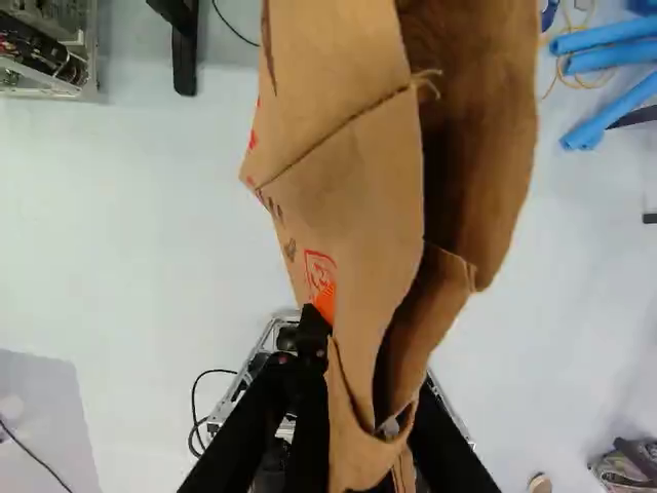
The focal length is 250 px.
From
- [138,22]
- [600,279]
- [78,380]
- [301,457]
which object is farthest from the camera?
[78,380]

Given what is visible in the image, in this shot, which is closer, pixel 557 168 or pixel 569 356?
pixel 557 168

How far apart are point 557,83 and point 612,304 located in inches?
37.30

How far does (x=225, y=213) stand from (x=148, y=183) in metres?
0.315

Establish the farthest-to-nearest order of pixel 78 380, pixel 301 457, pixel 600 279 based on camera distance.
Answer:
pixel 78 380
pixel 600 279
pixel 301 457

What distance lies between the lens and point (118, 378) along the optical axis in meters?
1.144

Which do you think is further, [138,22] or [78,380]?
[78,380]

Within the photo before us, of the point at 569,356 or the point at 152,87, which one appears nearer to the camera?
the point at 152,87

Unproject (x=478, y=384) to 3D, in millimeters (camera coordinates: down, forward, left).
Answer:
(593, 1129, -653)

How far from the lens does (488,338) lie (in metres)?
1.077

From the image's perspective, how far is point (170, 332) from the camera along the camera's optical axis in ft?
3.573

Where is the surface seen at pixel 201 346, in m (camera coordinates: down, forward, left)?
(0.405, 1.100, 0.608)

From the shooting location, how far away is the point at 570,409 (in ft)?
3.811

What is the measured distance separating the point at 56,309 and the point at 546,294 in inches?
84.79

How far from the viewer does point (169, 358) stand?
1117 mm

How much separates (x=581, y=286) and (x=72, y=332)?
226.2 centimetres

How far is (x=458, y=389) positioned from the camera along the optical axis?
1134 mm

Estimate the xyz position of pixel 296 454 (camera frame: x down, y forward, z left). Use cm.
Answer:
(6.9, 8.5, 1.4)

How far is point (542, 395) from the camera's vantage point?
1144 millimetres

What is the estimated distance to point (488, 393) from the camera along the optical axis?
114.0cm

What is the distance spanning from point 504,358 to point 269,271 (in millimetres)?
1112

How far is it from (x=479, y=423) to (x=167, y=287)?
156.9 cm

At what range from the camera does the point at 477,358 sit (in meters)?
1.100
